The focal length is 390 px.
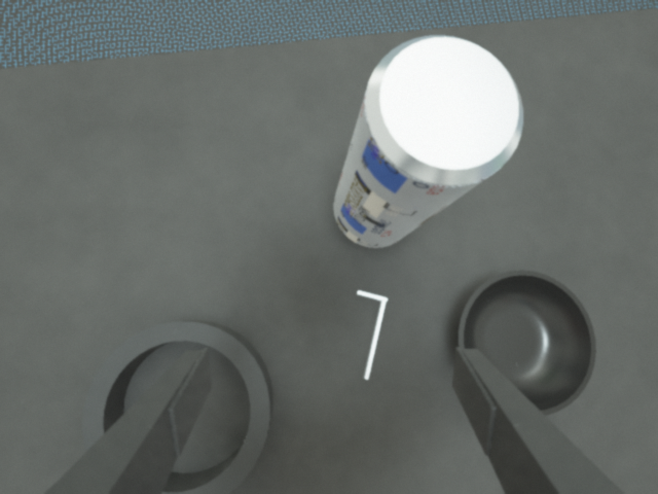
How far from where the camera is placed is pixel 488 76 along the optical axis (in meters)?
0.125

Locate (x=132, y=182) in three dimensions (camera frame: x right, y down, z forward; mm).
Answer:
(-126, -41, 246)

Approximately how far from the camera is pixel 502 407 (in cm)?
10.3

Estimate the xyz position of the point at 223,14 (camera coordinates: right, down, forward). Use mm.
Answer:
(-356, -782, 1303)

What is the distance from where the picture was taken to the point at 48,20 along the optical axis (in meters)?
1.256

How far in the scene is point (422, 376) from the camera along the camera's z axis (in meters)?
0.240

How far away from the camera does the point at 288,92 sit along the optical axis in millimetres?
264

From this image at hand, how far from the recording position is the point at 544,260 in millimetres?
257

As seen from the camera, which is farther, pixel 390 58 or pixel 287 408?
pixel 287 408

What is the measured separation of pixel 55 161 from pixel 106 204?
4.4cm

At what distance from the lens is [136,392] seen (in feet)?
0.744

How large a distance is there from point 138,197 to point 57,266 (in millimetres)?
63

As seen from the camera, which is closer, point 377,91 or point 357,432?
point 377,91

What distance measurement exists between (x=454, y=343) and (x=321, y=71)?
0.665ft

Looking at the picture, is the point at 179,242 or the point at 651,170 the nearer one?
the point at 179,242

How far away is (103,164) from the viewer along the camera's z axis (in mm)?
247

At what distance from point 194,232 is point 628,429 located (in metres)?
0.301
